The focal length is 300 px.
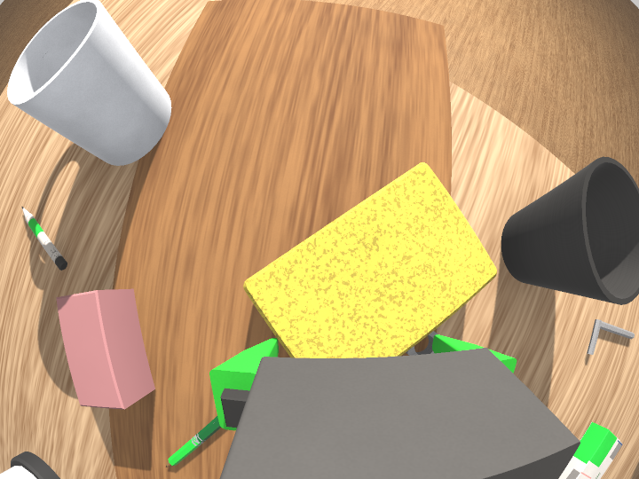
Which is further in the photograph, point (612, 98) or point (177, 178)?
point (612, 98)

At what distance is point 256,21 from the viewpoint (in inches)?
7.61

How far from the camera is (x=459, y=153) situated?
0.181m

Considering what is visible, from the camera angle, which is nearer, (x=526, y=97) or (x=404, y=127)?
(x=404, y=127)

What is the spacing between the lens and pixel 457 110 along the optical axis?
0.609 ft

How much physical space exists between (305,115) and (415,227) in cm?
10.2

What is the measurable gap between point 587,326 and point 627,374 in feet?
0.356

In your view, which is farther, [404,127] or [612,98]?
[612,98]

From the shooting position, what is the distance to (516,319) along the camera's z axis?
0.168 meters

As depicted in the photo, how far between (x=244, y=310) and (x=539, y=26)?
6.302ft

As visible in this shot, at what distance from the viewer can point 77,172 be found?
0.578 ft

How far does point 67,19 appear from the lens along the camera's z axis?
9.5 centimetres

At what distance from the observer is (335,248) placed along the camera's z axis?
0.450 ft

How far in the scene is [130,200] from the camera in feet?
0.569

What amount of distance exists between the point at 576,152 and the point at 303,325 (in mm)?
1425

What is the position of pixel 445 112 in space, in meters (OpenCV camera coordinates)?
(0.089, -0.089, 0.185)

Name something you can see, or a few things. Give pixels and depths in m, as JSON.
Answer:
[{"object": "pencil", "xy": [194, 443], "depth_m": 0.148}, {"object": "block", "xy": [105, 348], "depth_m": 0.123}, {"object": "hex key", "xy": [606, 327], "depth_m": 0.161}, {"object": "box", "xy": [584, 445], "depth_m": 0.144}, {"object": "sponge", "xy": [374, 274], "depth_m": 0.136}, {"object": "pen", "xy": [44, 240], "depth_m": 0.161}]

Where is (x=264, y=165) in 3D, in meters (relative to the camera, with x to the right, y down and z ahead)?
(-0.034, -0.045, 0.177)
